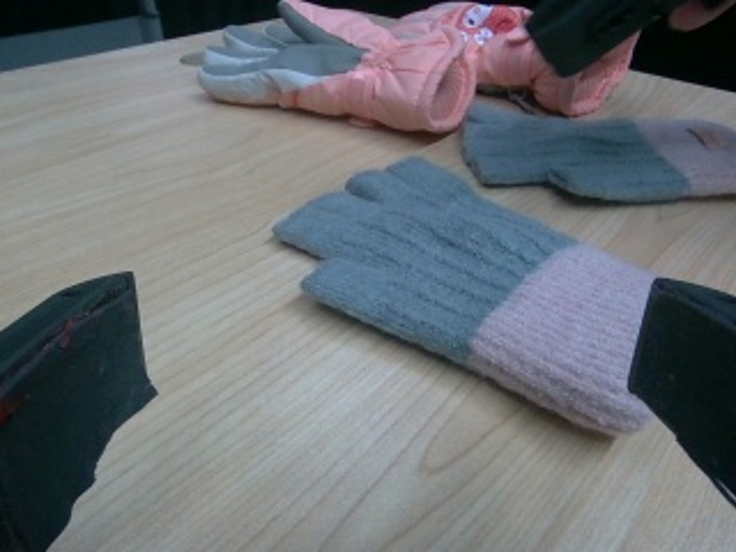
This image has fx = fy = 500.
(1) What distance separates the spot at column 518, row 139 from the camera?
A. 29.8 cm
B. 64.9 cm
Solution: A
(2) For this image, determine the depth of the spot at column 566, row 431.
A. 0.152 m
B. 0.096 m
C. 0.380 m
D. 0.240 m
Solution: A
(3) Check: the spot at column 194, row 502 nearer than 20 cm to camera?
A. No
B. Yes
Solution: B
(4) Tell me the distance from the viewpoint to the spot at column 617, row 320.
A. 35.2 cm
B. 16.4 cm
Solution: B
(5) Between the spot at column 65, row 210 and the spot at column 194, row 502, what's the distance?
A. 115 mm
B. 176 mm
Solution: B
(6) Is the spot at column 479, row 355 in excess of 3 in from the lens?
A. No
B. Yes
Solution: B
